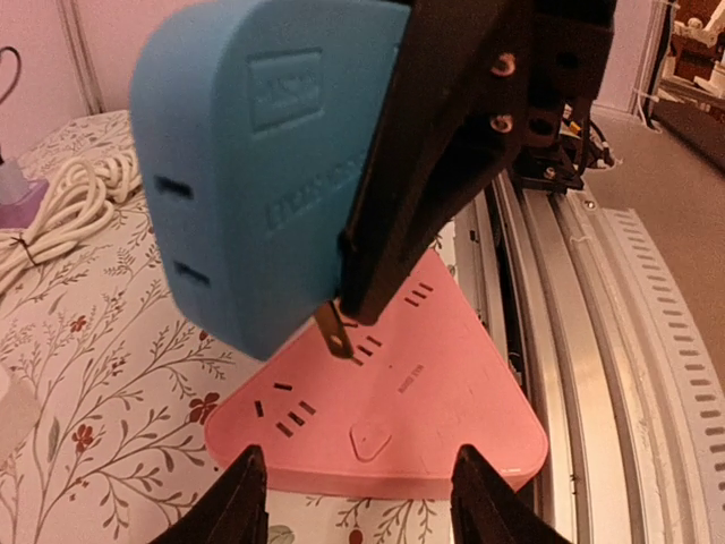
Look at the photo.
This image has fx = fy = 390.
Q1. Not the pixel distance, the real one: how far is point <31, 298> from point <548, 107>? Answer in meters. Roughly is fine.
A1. about 0.35 m

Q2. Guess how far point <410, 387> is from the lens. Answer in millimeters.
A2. about 148 mm

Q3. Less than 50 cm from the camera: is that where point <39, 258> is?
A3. yep

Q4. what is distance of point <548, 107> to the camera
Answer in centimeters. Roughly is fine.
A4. about 10 cm

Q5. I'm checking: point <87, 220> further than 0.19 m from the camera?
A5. yep

